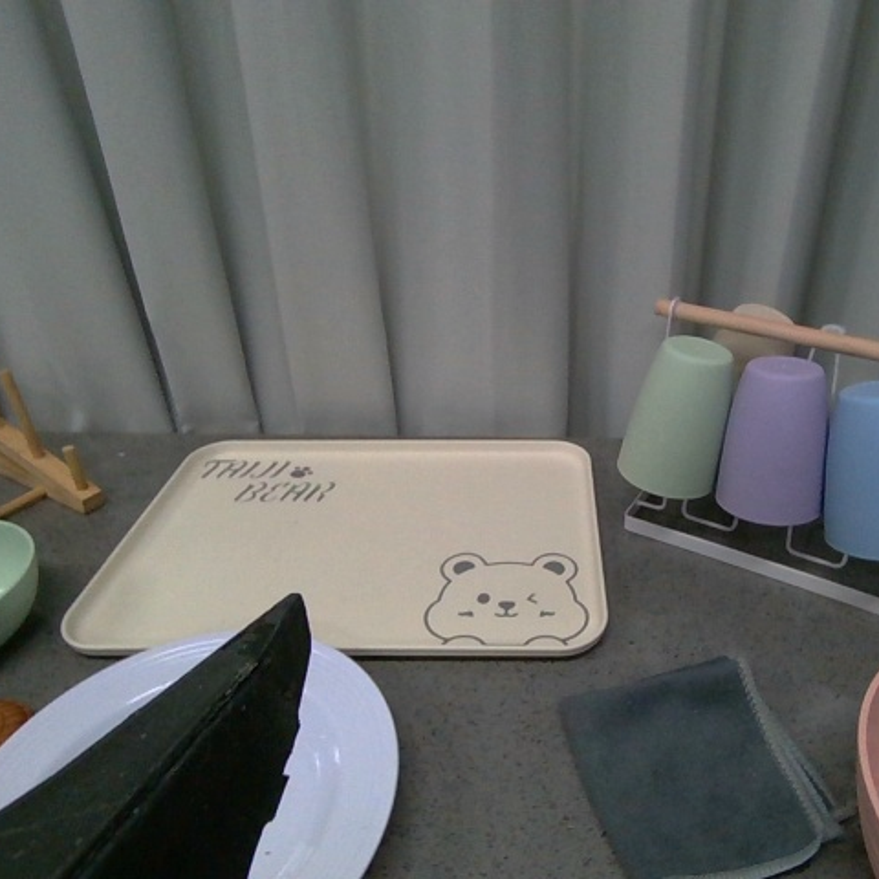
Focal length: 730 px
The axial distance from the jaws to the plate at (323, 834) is 14.0 centimetres.
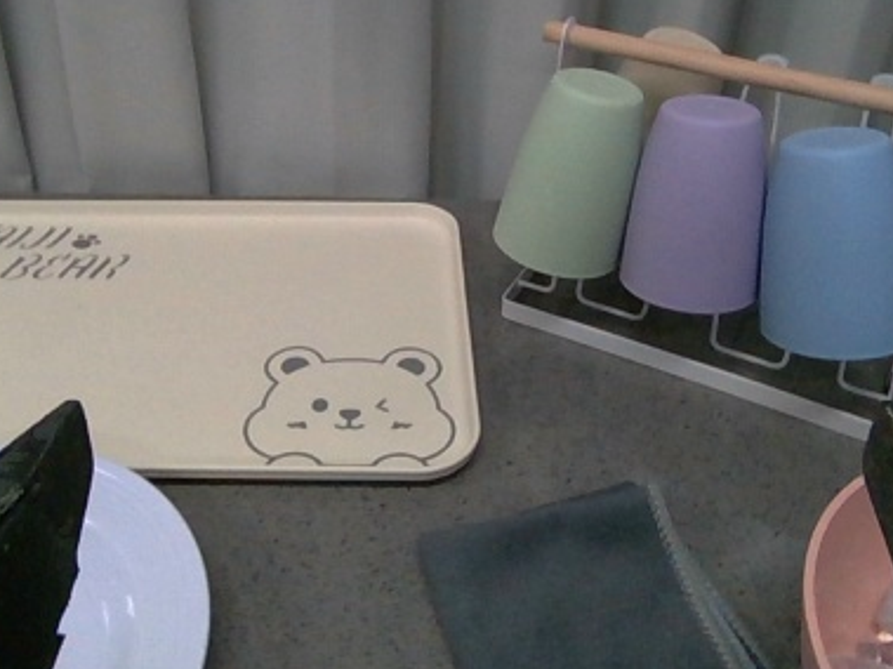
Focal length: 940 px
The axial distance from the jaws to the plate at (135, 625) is 17.5 centimetres.
